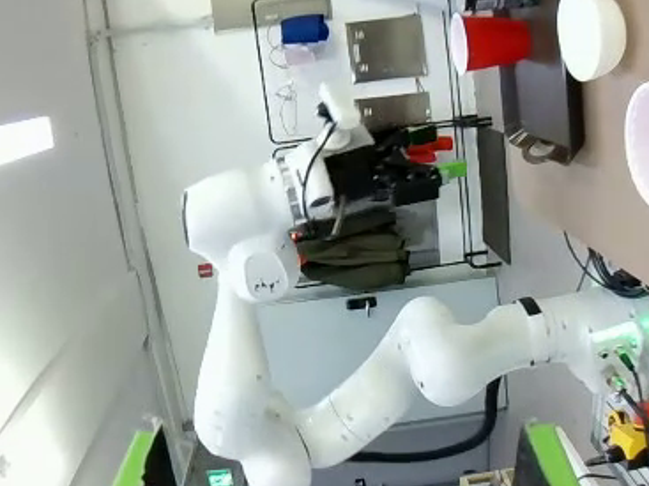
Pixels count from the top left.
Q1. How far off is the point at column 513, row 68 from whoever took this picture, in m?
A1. 1.01 m

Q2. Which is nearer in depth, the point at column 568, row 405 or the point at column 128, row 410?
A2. the point at column 568, row 405

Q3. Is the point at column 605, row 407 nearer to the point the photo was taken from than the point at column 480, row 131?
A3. yep

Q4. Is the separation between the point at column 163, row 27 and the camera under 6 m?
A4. yep

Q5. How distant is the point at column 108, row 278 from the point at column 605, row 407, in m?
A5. 3.01 m

